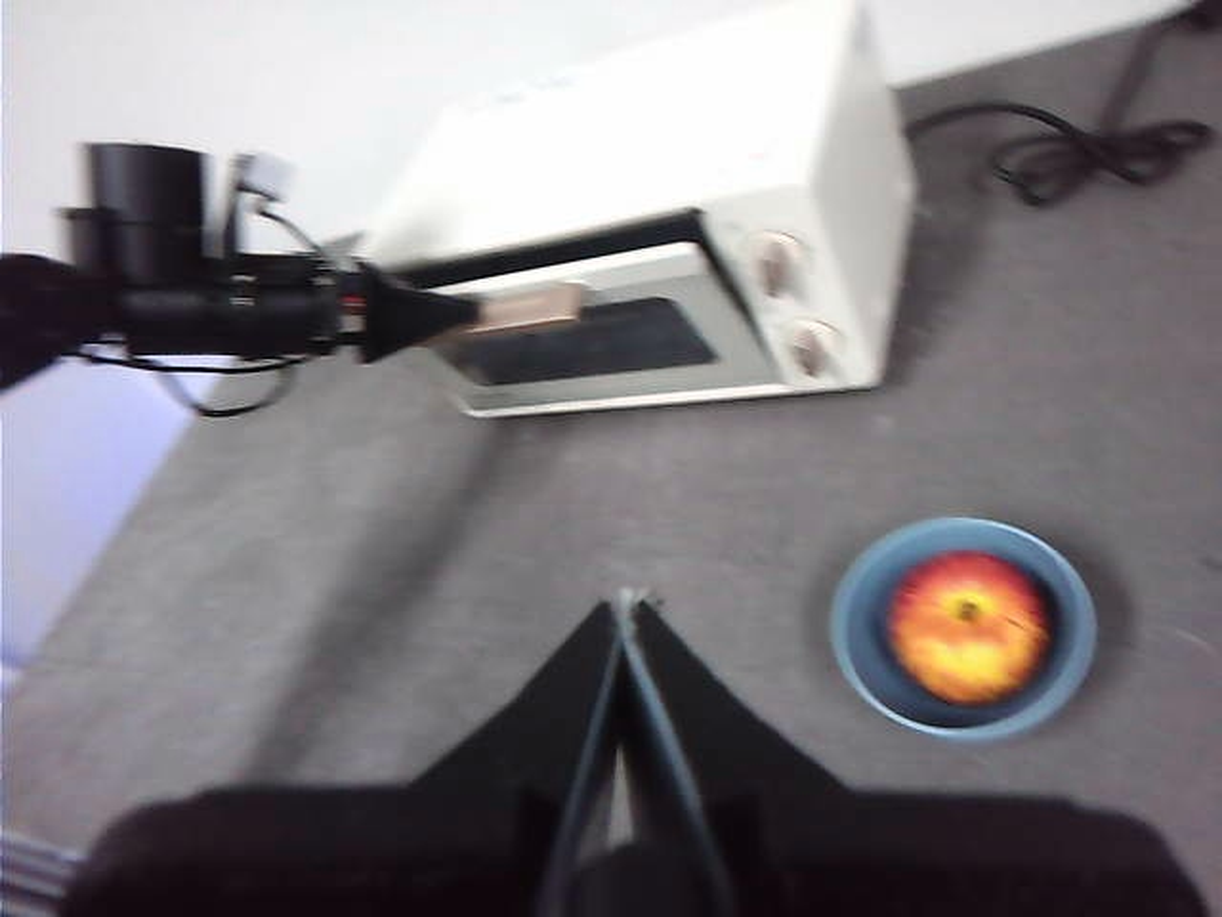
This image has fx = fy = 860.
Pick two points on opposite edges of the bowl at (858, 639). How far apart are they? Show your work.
Actual span ~ 12.7 cm
Opposite edges: (829, 630), (1096, 630)
Span in pixels = 1096 - 829 = 267 px
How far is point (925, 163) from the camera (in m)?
0.739
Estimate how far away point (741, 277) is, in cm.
53.3
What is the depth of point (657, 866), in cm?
8.7
